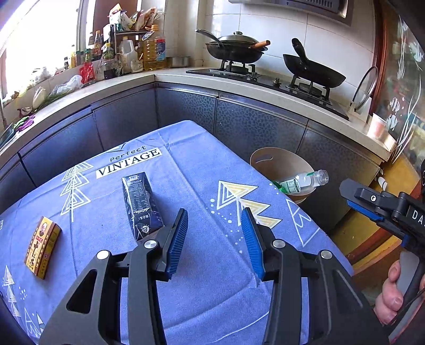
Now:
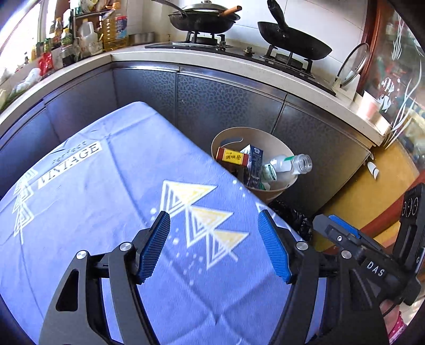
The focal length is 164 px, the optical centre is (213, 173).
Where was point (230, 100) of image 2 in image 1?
[262, 124]
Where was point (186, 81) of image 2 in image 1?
[225, 106]
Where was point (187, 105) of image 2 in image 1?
[224, 127]
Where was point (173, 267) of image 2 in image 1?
[228, 239]
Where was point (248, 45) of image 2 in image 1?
[275, 74]
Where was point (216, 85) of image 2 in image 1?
[250, 111]
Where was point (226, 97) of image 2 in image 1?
[258, 122]
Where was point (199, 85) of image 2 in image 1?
[236, 111]
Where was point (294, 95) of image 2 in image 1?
[314, 121]
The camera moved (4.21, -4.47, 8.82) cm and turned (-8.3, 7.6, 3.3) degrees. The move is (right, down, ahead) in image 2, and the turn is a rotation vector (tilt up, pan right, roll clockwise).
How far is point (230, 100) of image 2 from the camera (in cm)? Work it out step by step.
Match in image 1: (262, 124)
Lens distortion: too large to triangulate
Estimated depth ≈ 50.4 cm
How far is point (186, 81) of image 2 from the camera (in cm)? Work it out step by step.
Match in image 1: (225, 106)
Lens distortion: too large to triangulate
Estimated depth ≈ 51.1 cm
